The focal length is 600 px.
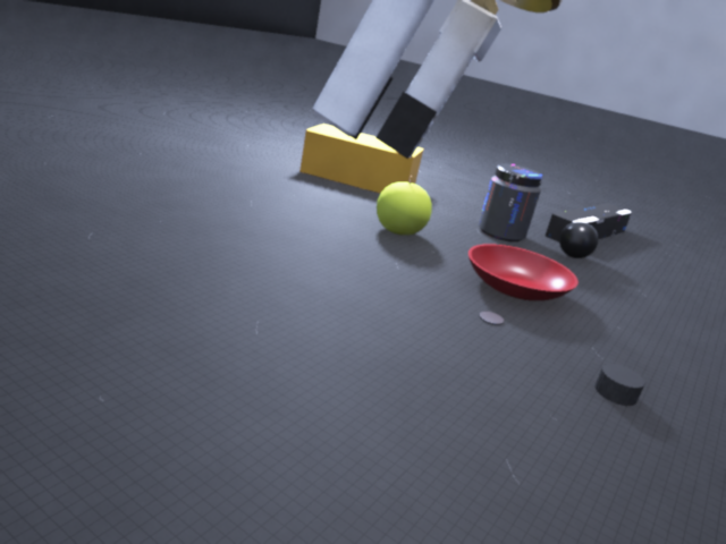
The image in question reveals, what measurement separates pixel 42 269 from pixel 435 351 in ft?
1.135

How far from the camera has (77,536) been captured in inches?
11.29

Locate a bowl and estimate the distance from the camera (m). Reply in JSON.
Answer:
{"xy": [521, 272], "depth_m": 0.718}

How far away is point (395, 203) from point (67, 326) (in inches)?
16.29

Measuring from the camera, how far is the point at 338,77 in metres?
0.226

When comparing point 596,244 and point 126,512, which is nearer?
point 126,512

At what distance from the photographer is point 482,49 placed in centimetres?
29.6

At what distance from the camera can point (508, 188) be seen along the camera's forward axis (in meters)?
0.810

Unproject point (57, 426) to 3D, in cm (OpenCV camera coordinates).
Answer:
(-17.9, 9.0, 35.0)

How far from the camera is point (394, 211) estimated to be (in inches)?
29.27

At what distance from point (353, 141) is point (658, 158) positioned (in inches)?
57.99

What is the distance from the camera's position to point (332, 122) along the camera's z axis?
0.229 m

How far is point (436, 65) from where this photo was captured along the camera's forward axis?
0.296 metres

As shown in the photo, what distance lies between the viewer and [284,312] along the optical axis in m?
0.530

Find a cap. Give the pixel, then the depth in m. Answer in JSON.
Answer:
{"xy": [619, 384], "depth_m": 0.489}

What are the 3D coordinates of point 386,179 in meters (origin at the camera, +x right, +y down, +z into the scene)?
(0.036, -0.144, 0.934)

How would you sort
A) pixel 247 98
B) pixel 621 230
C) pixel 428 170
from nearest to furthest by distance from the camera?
pixel 621 230
pixel 428 170
pixel 247 98

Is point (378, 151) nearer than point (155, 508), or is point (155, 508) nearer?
point (155, 508)

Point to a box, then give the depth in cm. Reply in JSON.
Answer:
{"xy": [355, 160], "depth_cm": 93.7}

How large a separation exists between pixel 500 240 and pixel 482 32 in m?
0.573
